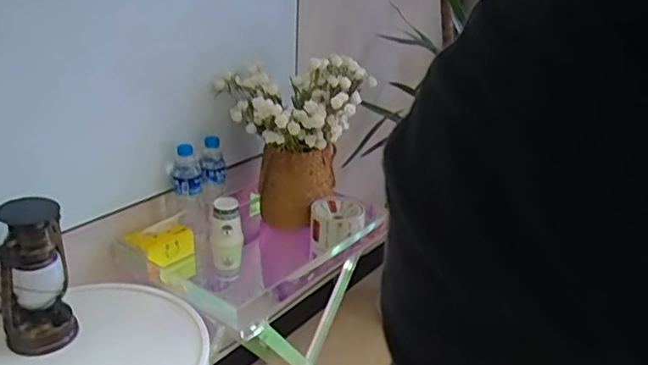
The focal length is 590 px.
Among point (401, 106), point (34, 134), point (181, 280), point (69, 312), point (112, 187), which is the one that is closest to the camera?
point (34, 134)

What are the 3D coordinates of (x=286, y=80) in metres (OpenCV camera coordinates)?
(-0.097, -0.263, 1.509)

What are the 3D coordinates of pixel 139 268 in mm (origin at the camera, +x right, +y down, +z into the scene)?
(-408, 191, 1303)

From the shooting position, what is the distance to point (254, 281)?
1581 mm

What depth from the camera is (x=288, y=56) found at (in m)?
1.569

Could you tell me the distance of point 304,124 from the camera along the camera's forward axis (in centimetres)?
126.6

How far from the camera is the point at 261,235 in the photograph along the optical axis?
5.242 ft

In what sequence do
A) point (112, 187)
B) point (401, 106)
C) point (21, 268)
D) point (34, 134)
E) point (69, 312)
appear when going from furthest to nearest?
point (401, 106) > point (112, 187) > point (69, 312) > point (21, 268) > point (34, 134)

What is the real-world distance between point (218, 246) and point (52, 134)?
0.585m

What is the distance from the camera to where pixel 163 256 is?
1.258 meters

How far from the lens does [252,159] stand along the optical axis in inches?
62.73

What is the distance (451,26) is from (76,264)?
44.65 inches

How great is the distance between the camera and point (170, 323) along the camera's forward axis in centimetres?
122.0

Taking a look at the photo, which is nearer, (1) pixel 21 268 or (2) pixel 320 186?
(1) pixel 21 268

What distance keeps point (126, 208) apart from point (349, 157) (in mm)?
841

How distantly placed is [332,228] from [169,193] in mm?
392

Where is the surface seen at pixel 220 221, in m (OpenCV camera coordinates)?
(-0.236, 0.089, 1.346)

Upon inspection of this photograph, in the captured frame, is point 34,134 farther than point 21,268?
No

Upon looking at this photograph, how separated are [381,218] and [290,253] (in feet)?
1.064

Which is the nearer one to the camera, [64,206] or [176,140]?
[64,206]

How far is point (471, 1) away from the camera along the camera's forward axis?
7.467 ft

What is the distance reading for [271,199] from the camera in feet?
4.509

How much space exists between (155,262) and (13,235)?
1.145 ft
